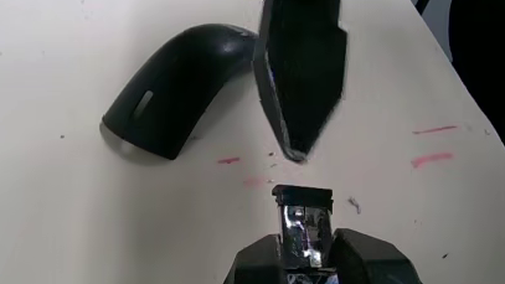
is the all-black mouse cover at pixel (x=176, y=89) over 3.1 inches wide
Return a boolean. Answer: false
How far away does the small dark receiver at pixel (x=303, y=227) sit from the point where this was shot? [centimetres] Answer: Looks like 11.0 centimetres.
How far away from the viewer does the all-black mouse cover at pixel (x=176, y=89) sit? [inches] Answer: Looks like 10.4 inches.
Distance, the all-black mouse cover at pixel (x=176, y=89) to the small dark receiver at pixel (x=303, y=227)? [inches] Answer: About 6.9 inches.
